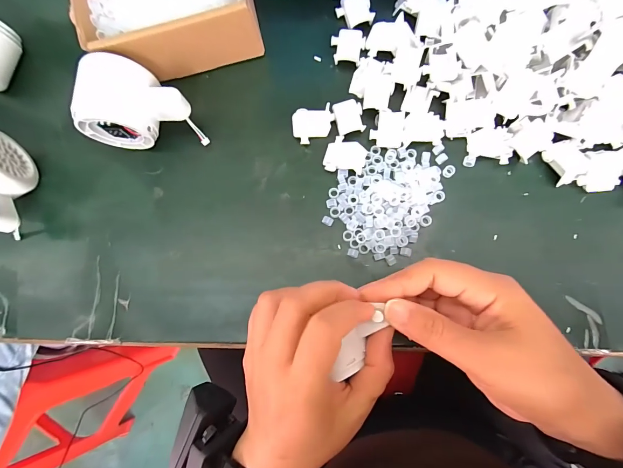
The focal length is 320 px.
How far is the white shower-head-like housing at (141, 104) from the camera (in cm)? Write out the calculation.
Edges: (70, 112), (208, 138)
True size ≈ 11.4 cm
Size in the image = √((208 − 70)² + (138 − 112)²) = 140 px
Depth = focal length × true size ÷ size in the image = 320 × 11.4 ÷ 140 = 26.1 cm
